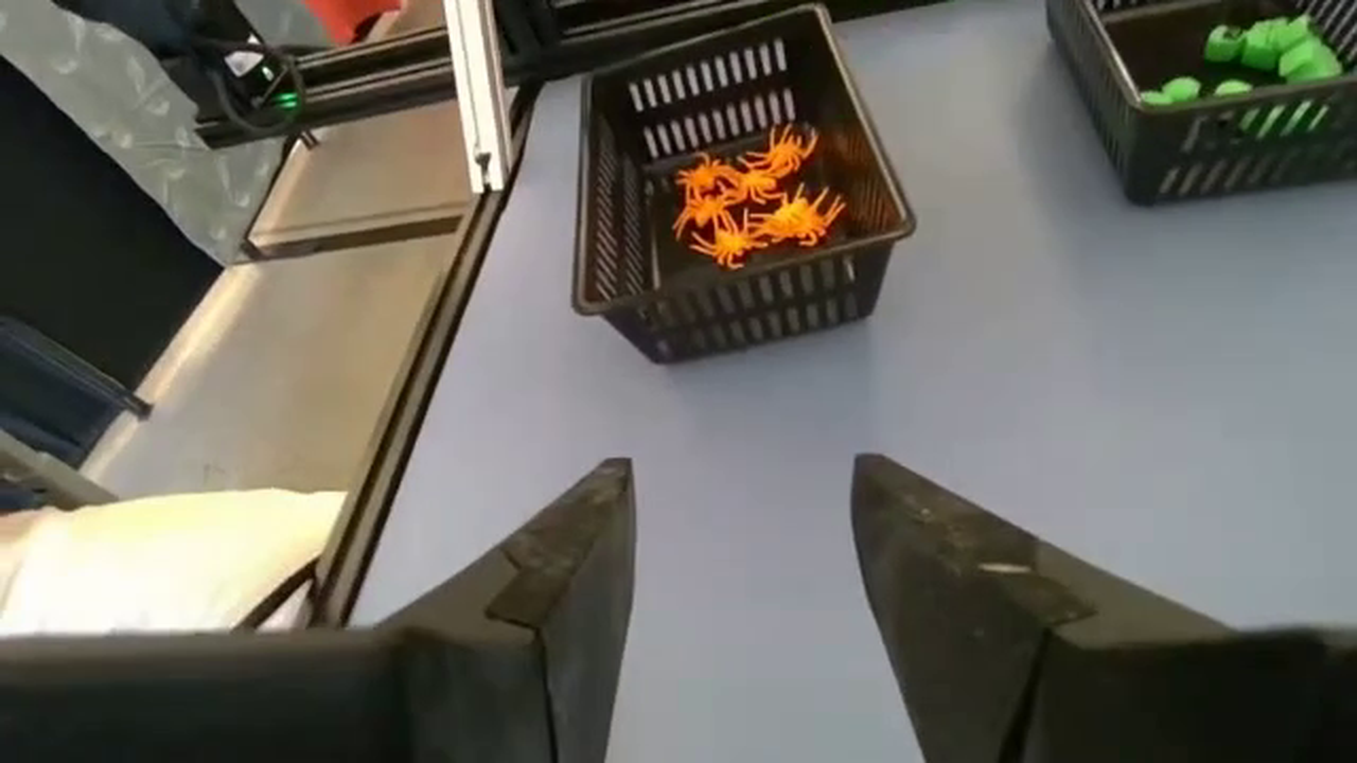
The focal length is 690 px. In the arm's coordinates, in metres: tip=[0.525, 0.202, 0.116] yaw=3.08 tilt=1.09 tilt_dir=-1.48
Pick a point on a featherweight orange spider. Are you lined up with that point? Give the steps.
Featherweight orange spider: pixel (789, 151)
Where the gripper would land, going straight down: (825, 693)
Offset right in the picture ≈ 0.019 m, after correcting for the viewing angle (in raw pixels, the point is left of the landing spot)
Offset up in the picture ≈ 0.228 m
Picture right, in the arm's axes = (cos(yaw), sin(yaw)) = (cos(3.08), sin(3.08)) = (-0.998, 0.062)
Picture up, in the arm's axes = (-sin(yaw), cos(yaw)) = (-0.062, -0.998)
Move = offset right × picture right + offset up × picture up = 0.019 × (-0.998, 0.062) + 0.228 × (-0.062, -0.998) = (-0.033, -0.226) m
Goal = tip + move = (0.525, 0.202) + (-0.033, -0.226) = (0.492, -0.024) m
Length of the move = √((-0.033)² + (-0.226)²) = 0.228 m
Lined up (within 0.02 m)? 0.228 ≥ 0.02, so no
